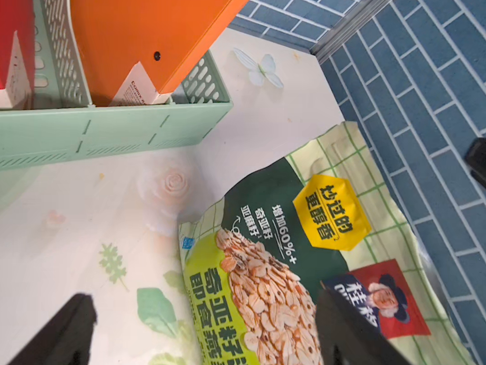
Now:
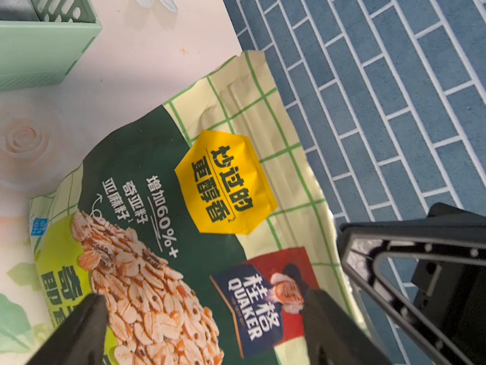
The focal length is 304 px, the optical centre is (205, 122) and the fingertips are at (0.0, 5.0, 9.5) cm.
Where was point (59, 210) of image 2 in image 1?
[205, 229]
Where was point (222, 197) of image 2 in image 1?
[329, 222]
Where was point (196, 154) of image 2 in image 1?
[309, 190]
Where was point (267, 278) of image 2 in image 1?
[365, 287]
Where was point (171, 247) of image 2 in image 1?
[291, 256]
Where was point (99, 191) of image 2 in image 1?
[238, 214]
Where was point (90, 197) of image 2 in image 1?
[231, 219]
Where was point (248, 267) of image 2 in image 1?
[350, 276]
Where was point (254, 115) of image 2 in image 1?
[351, 164]
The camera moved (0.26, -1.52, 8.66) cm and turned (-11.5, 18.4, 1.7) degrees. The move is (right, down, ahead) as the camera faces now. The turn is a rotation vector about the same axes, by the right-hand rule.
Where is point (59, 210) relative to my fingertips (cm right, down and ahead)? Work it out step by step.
Same point in image 1: (205, 229)
Lens distortion: small
With the camera's turn undone = (205, 229) rotated by (11.5, -18.4, -1.7) degrees = (108, 169)
Shift in x = 108 - 59 = 49 px
Pixels from centre = 108 - 205 = -97 px
Depth = (focal length × move right - pixels from centre × move ahead) / shift = (304 × 0.26 - (-97) × 8.66) / 49 = (79.04 - (-840.02)) / 49 = 919.06 / 49 = 18.8 cm
Right of the camera ≈ -9.0 cm
Down from the camera ≈ 5.0 cm
Offset = (right, down, depth) - fingertips = (-9.0, 5.0, 18.8) - (0.0, 5.0, 9.5) = (-9.0, 0.0, 9.3) cm
Is that point where the fingertips would close? no
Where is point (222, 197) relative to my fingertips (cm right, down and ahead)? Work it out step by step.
Same point in image 1: (329, 222)
Lens distortion: small, but non-square pixels can throw off triangulation
Depth by eye ≈ 14.1 cm
Right of the camera ≈ 0.8 cm
Down from the camera ≈ 3.2 cm
Offset = (right, down, depth) - fingertips = (0.8, 3.2, 14.1) - (0.0, 5.0, 9.5) = (0.8, -1.8, 4.6) cm
Is that point where the fingertips would close? no
